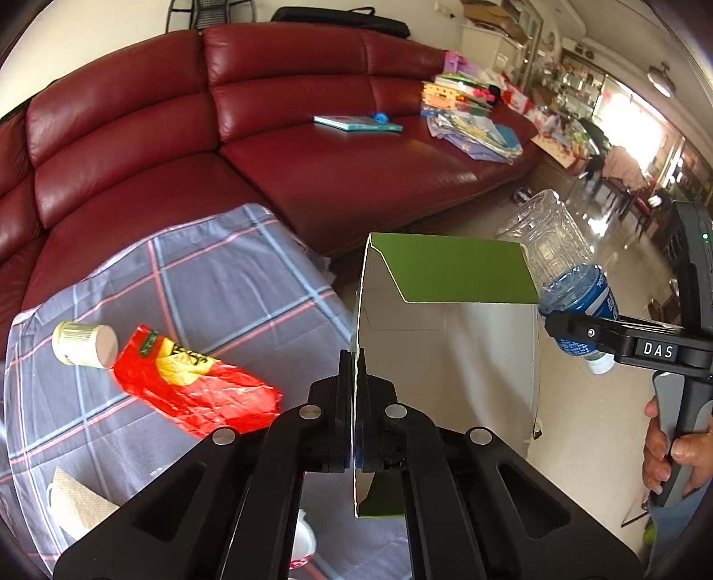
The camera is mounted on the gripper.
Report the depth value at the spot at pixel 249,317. Around 29.9 centimeters.
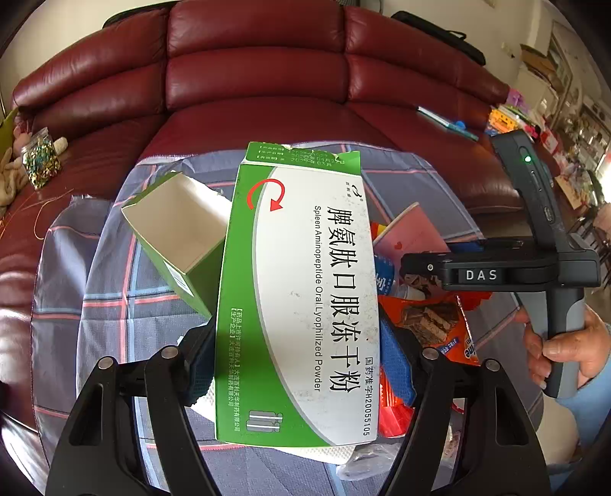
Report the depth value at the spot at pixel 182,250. Around 13.6 centimeters.
